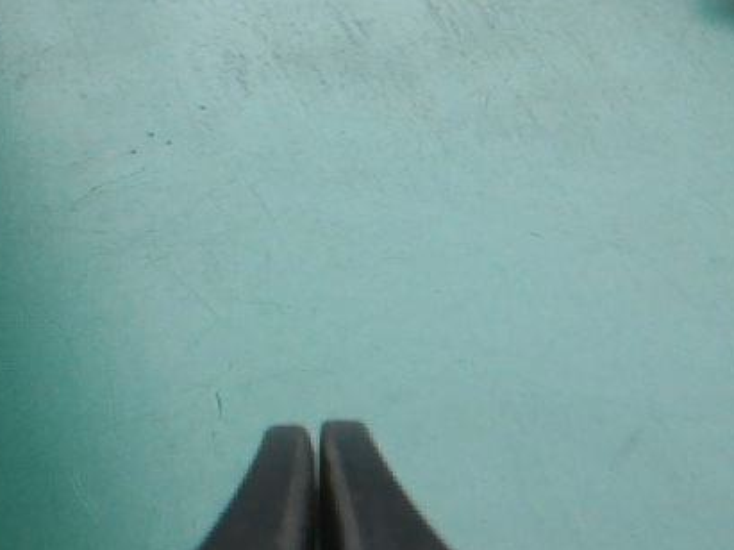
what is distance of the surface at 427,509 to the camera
The depth is 0.292m.

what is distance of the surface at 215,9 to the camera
The depth is 0.464m.

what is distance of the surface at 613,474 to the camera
The depth is 0.304m.

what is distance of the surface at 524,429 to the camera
The depth is 0.313m.

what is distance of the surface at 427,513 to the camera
The depth is 0.291m.

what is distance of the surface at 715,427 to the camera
The depth is 0.318m.

